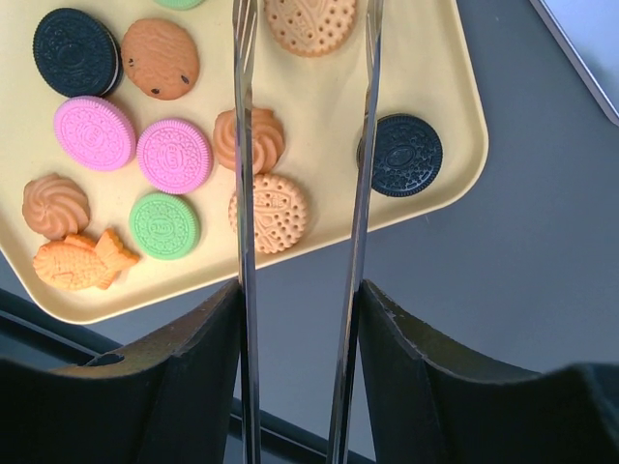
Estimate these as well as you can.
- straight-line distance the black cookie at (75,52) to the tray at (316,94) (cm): 13.4
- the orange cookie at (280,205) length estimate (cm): 4.5
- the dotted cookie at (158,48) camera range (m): 0.208
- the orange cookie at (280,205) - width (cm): 3.2
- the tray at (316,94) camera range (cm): 21.5
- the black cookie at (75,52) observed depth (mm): 205
